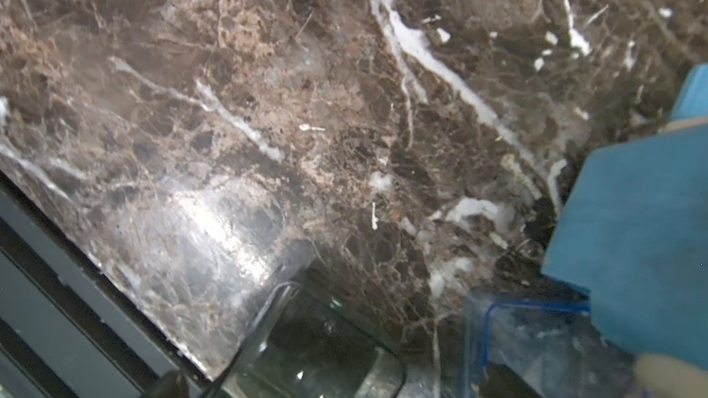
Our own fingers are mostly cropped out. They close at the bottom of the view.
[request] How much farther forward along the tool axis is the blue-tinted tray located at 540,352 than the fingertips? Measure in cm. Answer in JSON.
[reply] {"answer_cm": 2.6}
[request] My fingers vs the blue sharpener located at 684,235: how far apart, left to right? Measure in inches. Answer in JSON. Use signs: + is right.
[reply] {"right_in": 3.2}
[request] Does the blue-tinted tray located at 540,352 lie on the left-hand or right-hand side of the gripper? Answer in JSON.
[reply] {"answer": "right"}
